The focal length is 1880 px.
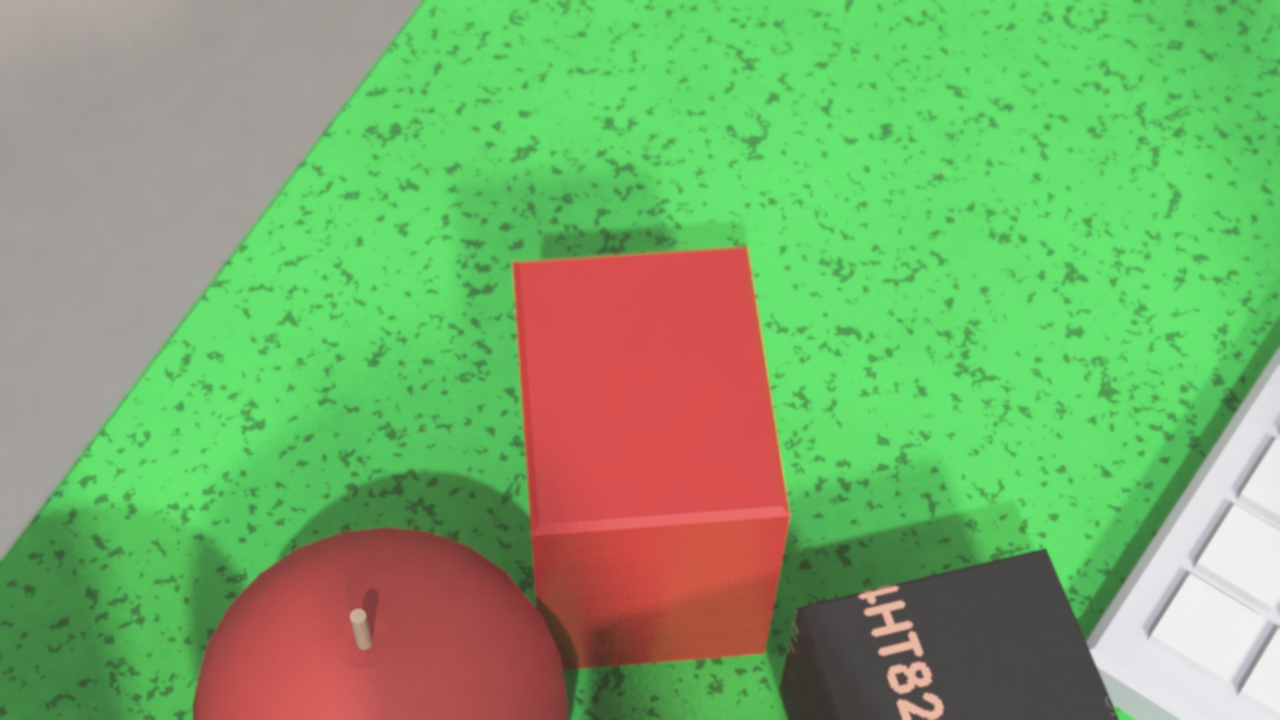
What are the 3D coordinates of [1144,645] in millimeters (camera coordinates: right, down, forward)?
(97, 55, 360)

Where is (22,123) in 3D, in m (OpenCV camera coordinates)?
(-0.513, -0.196, 1.560)

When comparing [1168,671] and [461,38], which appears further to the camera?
[461,38]

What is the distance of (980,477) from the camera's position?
15.55 inches

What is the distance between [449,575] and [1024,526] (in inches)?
5.20

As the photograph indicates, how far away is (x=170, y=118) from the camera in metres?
1.566

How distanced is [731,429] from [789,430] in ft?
0.239

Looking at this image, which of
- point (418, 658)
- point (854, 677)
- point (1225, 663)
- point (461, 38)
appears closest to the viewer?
point (418, 658)

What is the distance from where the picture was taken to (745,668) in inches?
14.60

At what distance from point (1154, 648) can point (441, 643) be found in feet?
0.462

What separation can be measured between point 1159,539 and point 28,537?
0.228 m

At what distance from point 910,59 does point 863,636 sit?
0.177 metres

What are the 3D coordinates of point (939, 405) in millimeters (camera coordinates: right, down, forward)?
(64, 10, 404)

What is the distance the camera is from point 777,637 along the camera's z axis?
37.4 cm

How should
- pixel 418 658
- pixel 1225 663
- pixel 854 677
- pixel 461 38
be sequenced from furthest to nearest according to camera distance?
pixel 461 38, pixel 1225 663, pixel 854 677, pixel 418 658

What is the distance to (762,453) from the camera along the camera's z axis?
1.072 ft

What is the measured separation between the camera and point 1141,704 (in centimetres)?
35.9

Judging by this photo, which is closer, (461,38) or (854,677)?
(854,677)

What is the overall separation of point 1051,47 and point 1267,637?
0.165 metres

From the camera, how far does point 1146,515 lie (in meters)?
0.391

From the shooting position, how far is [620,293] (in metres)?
0.344

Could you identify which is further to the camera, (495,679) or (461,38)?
(461,38)

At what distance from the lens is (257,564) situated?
38.1cm
